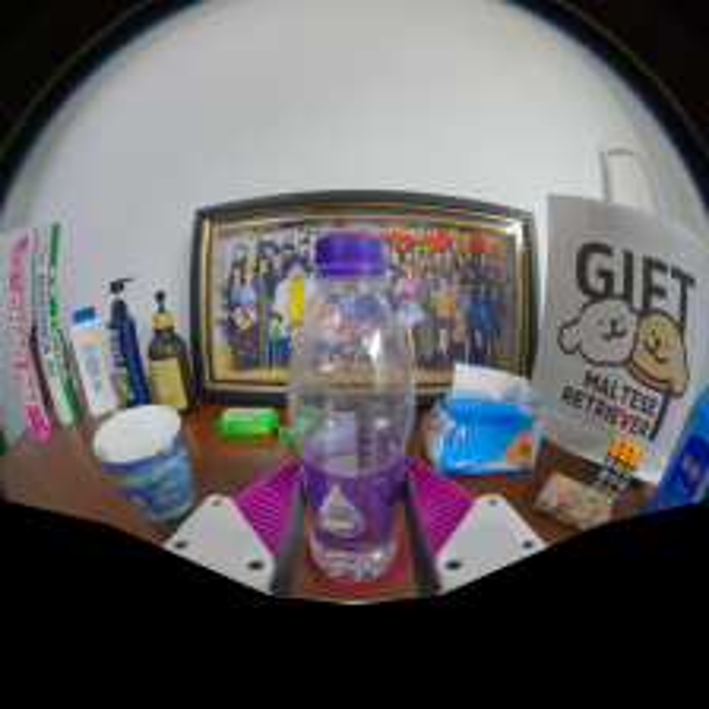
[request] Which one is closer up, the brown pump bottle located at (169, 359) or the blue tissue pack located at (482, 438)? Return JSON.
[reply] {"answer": "blue tissue pack"}
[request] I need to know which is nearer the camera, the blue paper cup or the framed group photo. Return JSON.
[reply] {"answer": "blue paper cup"}
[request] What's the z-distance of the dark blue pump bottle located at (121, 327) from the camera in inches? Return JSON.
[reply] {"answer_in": 12.9}
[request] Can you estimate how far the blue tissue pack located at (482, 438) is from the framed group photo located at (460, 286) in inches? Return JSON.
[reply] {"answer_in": 9.8}
